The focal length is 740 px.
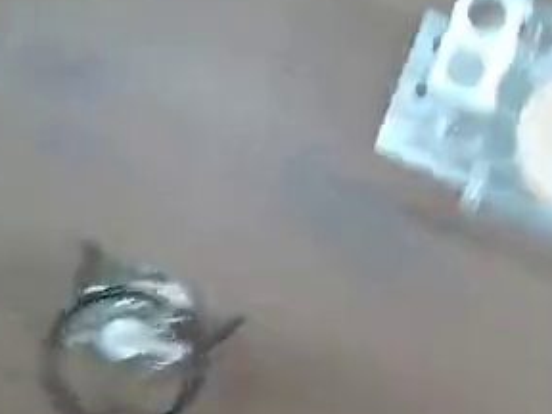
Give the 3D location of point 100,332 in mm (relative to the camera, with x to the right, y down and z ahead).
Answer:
(-93, 68, 397)

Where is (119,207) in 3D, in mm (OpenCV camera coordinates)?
(-106, 2, 515)

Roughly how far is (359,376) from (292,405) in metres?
0.05

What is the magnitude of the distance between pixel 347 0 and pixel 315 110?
0.08 metres

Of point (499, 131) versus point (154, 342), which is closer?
point (154, 342)

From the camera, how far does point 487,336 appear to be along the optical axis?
0.54 meters

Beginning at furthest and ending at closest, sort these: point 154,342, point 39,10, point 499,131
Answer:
point 39,10 → point 499,131 → point 154,342

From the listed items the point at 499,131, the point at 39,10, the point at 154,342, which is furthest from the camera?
the point at 39,10

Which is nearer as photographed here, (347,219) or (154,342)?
(154,342)

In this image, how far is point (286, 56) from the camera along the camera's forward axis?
52.1 cm

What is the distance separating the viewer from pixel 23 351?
20.14 inches

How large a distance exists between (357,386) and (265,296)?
9.5cm

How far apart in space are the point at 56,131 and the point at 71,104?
0.068 ft

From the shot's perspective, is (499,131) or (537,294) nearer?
(499,131)

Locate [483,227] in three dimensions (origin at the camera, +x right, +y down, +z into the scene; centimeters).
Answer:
(15.2, 1.5, 53.5)

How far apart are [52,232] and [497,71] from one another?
1.003 ft

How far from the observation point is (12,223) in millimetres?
509

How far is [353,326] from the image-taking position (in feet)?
1.74

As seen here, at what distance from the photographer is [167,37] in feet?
1.69

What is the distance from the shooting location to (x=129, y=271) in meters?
0.51

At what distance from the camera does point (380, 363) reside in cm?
53.1

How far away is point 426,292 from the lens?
533 mm

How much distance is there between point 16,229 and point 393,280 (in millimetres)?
263
